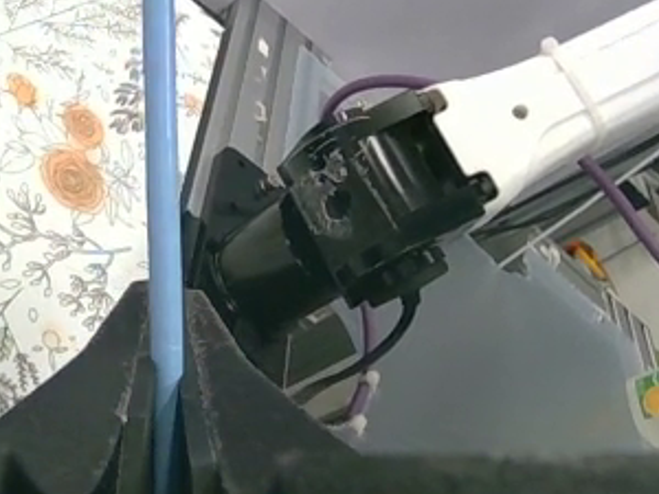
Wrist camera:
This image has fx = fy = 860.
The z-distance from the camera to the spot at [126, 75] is 0.509 m.
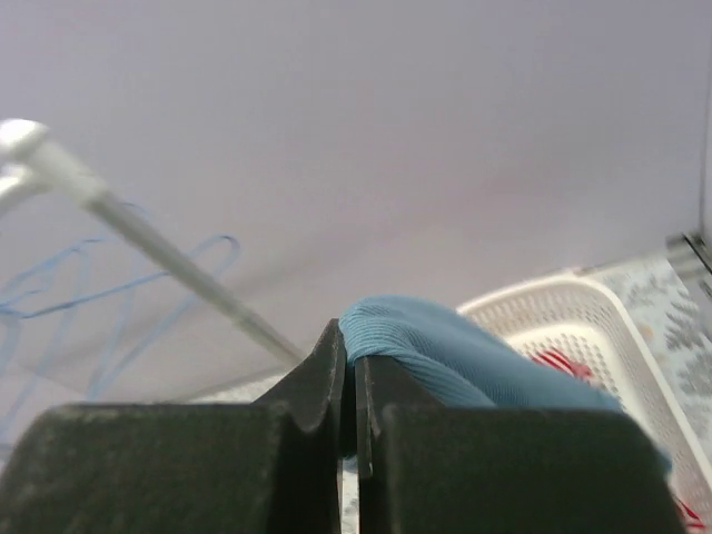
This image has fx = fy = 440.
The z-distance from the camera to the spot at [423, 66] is 0.452 m.
